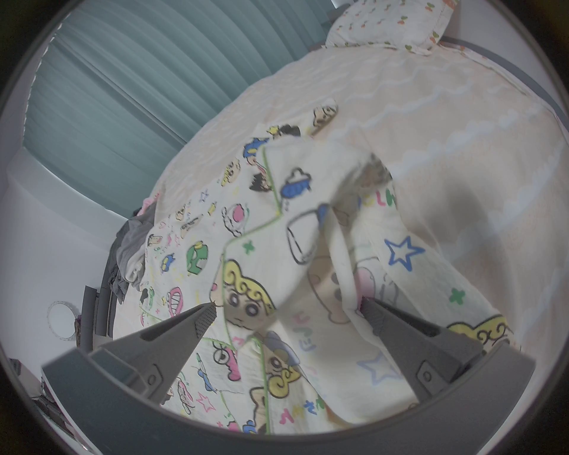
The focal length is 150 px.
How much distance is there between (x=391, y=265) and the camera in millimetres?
78

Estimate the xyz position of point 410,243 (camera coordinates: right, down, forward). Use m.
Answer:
(0.077, 0.009, 0.077)

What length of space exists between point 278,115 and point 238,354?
36.8cm

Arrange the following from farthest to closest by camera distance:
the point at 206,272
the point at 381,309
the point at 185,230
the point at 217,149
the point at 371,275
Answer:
the point at 217,149 > the point at 185,230 > the point at 206,272 > the point at 371,275 > the point at 381,309

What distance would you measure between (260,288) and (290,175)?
66 mm

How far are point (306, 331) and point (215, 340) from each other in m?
0.095

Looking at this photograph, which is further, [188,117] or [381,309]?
[188,117]

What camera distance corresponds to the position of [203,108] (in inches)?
39.04

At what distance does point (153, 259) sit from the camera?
26.4 cm

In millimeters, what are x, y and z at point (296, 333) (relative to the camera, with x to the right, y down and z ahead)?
(8, 67, 85)

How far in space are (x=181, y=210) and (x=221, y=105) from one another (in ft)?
4.155

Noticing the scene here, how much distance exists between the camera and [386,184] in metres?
0.091

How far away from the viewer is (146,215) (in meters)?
0.448

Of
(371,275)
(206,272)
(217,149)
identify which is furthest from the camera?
(217,149)

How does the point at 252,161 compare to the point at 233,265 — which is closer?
the point at 233,265

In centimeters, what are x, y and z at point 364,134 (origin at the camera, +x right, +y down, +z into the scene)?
(8.6, -10.0, 13.7)

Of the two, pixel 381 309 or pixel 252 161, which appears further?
pixel 252 161

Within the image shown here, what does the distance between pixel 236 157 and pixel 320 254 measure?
202 mm

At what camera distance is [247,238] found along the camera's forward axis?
3.70 inches

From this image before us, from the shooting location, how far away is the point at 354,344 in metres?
0.072

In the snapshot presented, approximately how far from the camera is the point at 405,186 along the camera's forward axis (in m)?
0.097

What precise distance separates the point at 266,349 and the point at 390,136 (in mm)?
214

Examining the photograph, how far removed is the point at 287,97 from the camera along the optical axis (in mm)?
301
